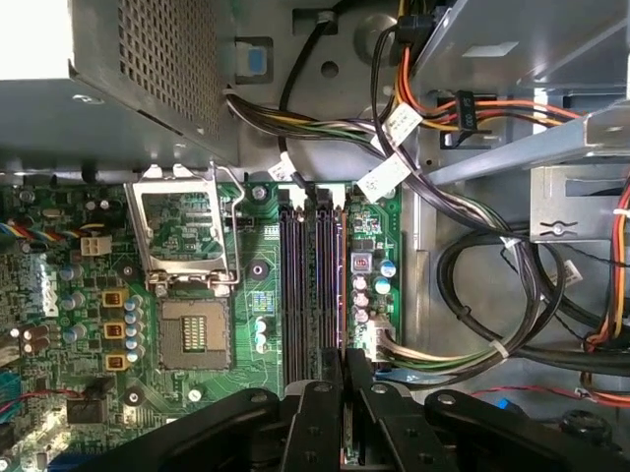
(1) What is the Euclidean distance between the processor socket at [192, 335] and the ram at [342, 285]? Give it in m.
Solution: 0.091
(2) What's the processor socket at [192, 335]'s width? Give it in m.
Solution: 0.040
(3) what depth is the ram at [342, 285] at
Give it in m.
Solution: 0.211
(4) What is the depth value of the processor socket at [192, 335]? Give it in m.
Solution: 0.223
